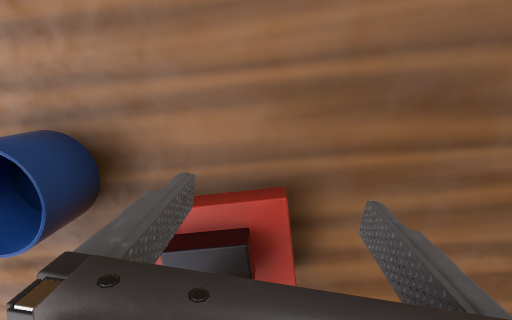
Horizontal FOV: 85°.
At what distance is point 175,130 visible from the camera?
10.14 inches

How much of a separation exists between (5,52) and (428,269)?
34.7 centimetres

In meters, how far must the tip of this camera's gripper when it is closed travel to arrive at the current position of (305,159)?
0.087

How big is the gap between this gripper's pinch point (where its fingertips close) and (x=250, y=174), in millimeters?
85

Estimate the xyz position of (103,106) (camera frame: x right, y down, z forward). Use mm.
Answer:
(-138, -49, 255)

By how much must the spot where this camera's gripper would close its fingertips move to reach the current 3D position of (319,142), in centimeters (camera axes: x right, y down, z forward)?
(4.3, -4.5, 7.1)

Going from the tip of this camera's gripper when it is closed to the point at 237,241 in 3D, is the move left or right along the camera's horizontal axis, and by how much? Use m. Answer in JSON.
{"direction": "left", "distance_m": 0.029}

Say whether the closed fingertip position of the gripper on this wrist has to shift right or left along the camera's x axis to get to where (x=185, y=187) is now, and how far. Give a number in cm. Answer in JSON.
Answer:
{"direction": "left", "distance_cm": 5.4}

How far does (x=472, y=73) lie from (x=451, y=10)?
0.054m

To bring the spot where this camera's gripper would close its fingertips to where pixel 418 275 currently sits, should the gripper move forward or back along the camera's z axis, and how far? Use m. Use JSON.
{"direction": "back", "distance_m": 0.068}

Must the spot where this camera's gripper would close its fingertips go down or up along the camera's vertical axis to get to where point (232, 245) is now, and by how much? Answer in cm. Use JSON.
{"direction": "down", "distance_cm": 3.7}

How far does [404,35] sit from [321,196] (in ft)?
0.502

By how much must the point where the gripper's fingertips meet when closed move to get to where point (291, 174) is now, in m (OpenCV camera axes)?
(0.019, -0.015, 0.080)

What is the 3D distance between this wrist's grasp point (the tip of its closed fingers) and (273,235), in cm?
7.3

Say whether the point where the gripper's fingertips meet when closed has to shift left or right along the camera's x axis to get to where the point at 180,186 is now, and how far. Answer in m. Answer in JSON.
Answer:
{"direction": "left", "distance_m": 0.056}

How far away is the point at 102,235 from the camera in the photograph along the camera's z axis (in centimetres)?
9.9

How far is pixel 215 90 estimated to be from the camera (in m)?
0.247

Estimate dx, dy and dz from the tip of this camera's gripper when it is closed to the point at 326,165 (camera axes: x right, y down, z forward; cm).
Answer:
(5.1, -2.4, 7.6)

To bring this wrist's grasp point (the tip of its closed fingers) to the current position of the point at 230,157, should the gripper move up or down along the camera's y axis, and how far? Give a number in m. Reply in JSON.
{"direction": "up", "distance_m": 0.031}

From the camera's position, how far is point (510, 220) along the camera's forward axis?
0.865ft
